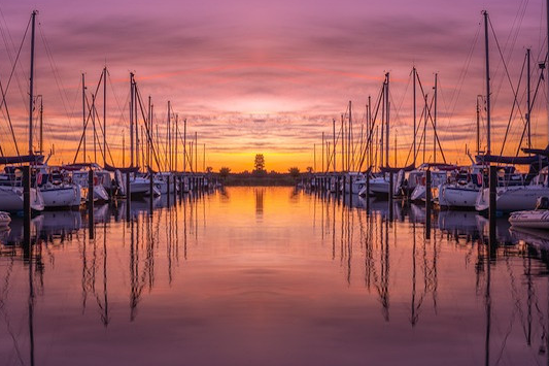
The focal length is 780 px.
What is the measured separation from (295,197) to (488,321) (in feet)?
211

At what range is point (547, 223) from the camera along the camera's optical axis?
26138mm

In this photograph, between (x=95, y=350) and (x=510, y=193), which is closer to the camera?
(x=95, y=350)

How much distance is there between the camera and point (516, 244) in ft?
73.2

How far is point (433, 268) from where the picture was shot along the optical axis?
16828mm

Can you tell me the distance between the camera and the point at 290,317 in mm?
11102

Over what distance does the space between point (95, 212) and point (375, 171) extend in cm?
4289

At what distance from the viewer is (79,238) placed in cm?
2453

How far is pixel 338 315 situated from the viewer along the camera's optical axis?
11.2m

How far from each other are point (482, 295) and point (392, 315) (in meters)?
2.64

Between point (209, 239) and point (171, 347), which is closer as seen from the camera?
point (171, 347)

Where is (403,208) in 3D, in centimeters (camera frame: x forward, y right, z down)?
(4781, 791, 158)

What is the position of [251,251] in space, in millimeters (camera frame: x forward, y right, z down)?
(20423, -597, 1790)

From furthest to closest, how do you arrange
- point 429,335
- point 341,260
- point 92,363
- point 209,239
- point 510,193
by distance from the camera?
point 510,193
point 209,239
point 341,260
point 429,335
point 92,363

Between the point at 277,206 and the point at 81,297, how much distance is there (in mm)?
38379

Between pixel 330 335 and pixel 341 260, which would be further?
pixel 341 260

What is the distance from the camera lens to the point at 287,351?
8967mm

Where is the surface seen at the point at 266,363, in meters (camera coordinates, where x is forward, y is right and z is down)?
(8.40, -0.09, 1.95)

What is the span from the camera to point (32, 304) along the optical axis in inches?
472

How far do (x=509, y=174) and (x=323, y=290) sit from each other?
1132 inches

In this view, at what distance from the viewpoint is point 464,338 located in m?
9.70

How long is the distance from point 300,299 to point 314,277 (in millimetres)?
2666

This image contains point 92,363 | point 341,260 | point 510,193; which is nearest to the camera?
point 92,363
